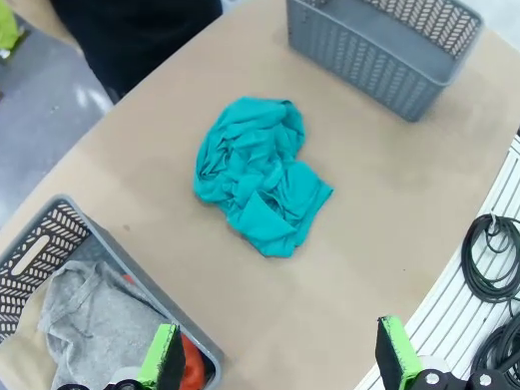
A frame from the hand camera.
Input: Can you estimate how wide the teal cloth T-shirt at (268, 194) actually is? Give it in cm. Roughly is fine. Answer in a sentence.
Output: The teal cloth T-shirt at (268, 194) measures 20 centimeters across.
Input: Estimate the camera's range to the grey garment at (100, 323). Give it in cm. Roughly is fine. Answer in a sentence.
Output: The grey garment at (100, 323) appears at a camera distance of 34 centimeters.
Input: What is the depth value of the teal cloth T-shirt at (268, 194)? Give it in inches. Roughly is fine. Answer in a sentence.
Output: From the viewpoint of this photo, the teal cloth T-shirt at (268, 194) is 20 inches away.
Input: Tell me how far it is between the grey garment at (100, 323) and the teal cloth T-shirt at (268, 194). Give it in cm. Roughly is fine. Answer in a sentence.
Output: In the real scene, the grey garment at (100, 323) and the teal cloth T-shirt at (268, 194) are separated by 28 centimeters, point to point.
